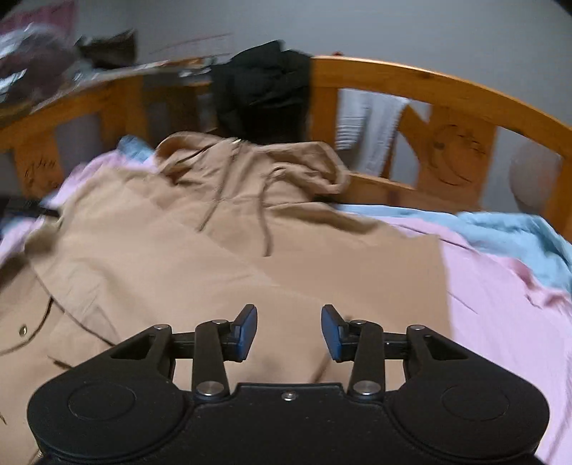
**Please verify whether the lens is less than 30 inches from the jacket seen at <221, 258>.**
Yes

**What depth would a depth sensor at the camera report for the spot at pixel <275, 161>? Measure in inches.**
16.6

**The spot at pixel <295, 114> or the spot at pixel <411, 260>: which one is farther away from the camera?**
spot at pixel <295, 114>

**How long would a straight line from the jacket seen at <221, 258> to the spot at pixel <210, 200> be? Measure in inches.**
4.3

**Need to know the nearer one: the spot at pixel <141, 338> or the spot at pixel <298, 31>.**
spot at pixel <141, 338>

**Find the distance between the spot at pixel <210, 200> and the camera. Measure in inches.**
14.6

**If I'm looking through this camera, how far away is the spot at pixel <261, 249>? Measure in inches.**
12.5

